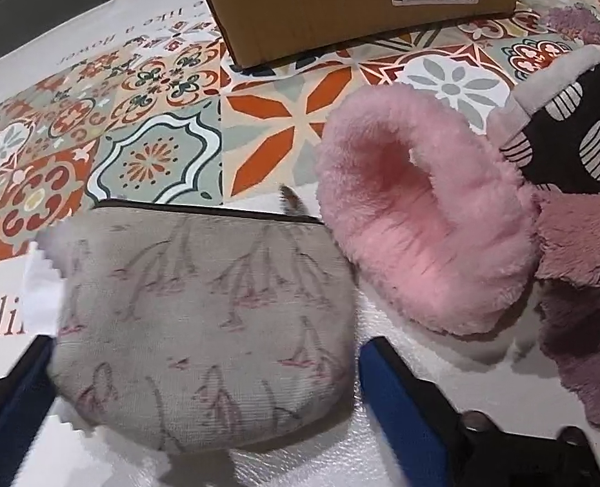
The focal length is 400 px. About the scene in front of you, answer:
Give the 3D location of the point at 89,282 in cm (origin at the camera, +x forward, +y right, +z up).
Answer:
(10.2, -6.0, -1.2)

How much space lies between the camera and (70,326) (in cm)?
9.4

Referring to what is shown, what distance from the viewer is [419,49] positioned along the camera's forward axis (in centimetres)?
23.1

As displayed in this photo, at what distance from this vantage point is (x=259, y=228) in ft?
0.445

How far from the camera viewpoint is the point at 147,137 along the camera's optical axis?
0.230 meters

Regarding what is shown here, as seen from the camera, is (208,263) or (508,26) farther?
(508,26)

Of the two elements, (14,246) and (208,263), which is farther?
(14,246)

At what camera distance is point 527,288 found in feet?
0.424

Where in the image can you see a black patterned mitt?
(583,135)

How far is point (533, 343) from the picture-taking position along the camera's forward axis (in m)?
0.117

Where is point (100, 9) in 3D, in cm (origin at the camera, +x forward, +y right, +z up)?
(51.2, -31.0, 39.2)

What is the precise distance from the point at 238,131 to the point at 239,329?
137mm

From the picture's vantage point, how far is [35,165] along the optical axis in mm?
245

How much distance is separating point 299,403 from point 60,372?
0.064 metres

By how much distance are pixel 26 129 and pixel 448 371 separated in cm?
37.8

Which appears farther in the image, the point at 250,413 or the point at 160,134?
the point at 160,134

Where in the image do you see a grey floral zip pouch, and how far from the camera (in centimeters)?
(202,322), 10.4 centimeters

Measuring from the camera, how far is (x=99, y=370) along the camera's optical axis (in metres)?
0.089

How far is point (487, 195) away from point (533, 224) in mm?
16
